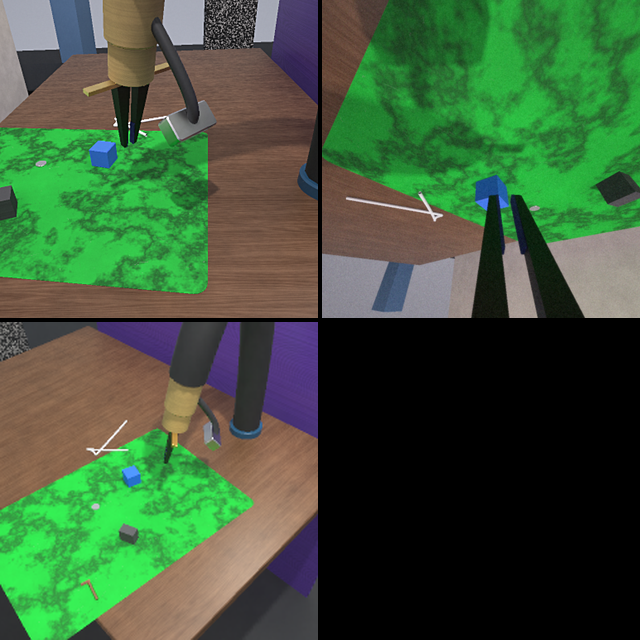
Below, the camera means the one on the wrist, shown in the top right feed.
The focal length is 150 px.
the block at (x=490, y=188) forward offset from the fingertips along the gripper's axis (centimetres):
6.5
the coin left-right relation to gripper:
right
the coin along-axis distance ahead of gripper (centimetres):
10.2
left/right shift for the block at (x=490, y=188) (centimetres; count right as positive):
-0.6
